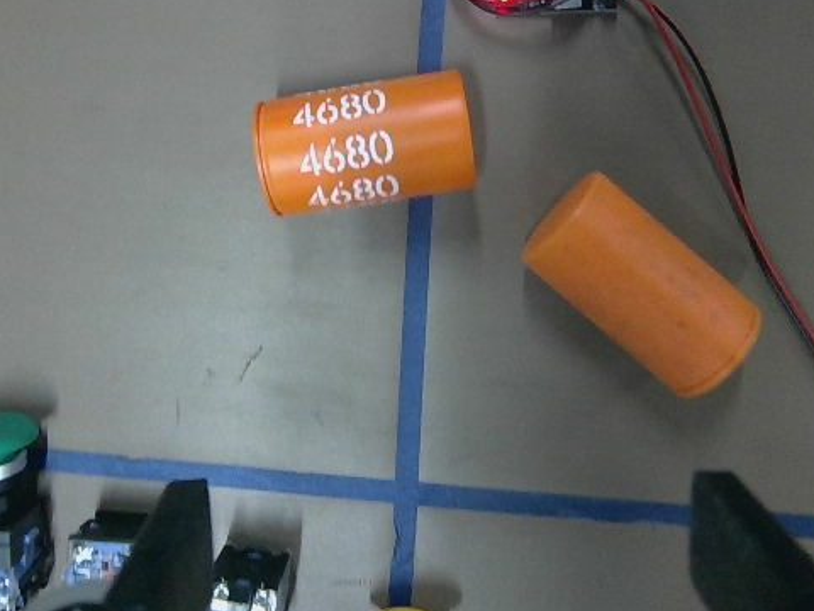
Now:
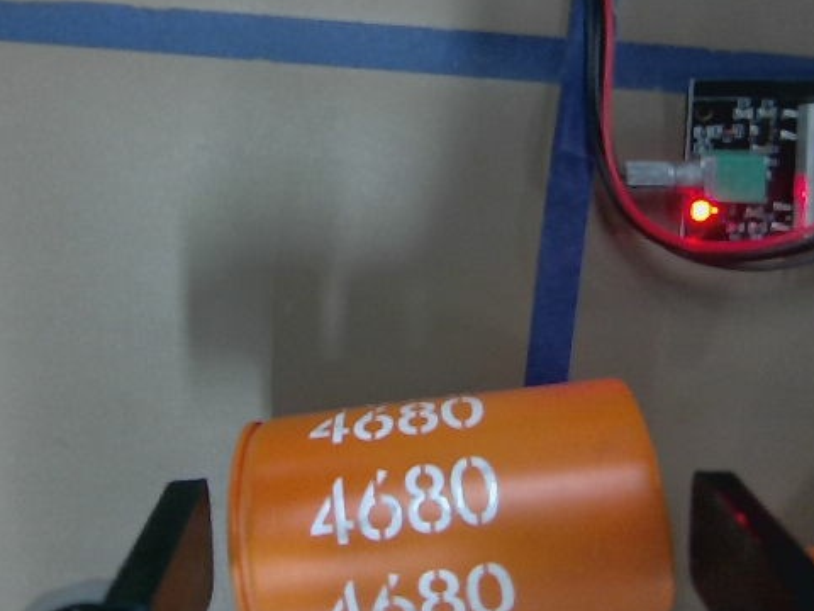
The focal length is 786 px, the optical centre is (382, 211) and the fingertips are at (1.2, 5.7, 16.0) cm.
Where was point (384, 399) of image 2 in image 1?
[330, 89]
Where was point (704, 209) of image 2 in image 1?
out of view
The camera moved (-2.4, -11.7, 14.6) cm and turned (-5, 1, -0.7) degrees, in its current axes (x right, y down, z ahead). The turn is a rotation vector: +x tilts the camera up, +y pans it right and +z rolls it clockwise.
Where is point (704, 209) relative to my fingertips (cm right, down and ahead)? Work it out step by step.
Same point in image 1: out of view, so can't triangulate
Estimated depth: about 17.0 cm
Right of the camera = (x - centre x) * depth / focal length = (704 - 382) * 17.0 / 786 = 7.0 cm
Down from the camera = (y - centre y) * depth / focal length = (209 - 211) * 17.0 / 786 = 0.0 cm
From the fingertips = (right, down, depth) - fingertips = (7.0, 0.0, 17.0) - (1.2, 5.7, 16.0) = (5.8, -5.7, 1.0) cm
Would closing now pinch that exact spot? no
